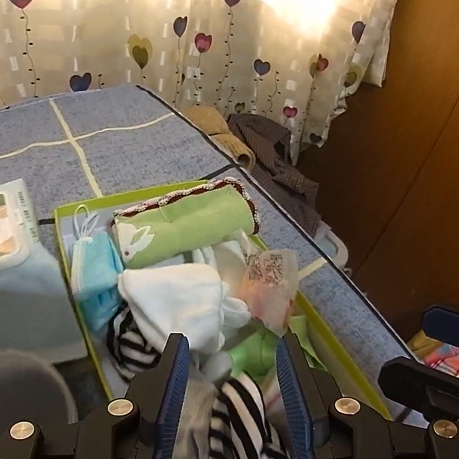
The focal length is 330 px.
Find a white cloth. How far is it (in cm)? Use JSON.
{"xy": [188, 300], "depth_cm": 17.9}
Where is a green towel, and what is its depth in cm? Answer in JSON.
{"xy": [157, 229], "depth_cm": 25.4}
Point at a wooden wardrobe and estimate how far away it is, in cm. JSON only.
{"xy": [452, 168], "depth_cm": 71.6}
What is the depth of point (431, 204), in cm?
80.4
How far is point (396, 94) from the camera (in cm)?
76.9
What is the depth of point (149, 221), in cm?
25.9
